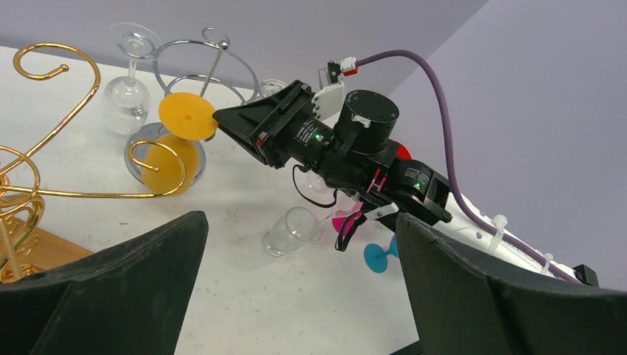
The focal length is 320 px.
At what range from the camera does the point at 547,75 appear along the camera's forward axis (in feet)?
2.34

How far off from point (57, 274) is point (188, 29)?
2.288ft

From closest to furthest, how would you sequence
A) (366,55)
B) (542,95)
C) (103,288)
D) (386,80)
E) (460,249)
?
(103,288)
(460,249)
(542,95)
(366,55)
(386,80)

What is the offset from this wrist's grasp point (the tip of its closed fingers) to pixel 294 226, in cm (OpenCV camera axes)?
(-2.6, 6.5, 43.1)

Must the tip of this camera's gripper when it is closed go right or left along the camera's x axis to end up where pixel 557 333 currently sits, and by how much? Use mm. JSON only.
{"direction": "right", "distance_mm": 46}

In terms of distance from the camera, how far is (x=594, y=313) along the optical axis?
0.148 ft

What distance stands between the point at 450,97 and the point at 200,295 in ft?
2.65

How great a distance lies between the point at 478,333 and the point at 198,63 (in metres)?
0.80

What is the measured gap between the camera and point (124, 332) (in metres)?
0.09

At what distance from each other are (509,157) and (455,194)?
0.54 metres

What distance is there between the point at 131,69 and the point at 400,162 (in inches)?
15.84

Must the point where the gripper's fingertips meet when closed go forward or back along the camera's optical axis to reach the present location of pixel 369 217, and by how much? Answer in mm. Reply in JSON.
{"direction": "forward", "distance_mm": 205}

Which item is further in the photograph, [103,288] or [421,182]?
[421,182]

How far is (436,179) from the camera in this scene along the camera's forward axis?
14.14 inches

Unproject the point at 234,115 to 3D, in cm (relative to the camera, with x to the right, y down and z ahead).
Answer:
(-9.9, -8.3, 40.6)

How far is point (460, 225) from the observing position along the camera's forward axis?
0.34 metres

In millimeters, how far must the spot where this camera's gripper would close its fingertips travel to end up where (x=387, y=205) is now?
207

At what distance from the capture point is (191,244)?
129 millimetres

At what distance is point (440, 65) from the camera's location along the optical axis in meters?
0.93

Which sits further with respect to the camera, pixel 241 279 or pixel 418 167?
pixel 241 279

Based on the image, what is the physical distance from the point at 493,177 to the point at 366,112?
2.132 feet

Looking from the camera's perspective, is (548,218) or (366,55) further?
(366,55)

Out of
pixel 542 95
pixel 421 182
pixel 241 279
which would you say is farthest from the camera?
pixel 542 95

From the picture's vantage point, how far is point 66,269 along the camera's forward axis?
0.08m

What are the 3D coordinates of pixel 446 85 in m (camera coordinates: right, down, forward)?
(0.385, -0.275, 0.912)

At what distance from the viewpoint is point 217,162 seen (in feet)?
2.27

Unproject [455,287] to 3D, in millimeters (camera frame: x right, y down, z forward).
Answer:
(39, 29, 87)
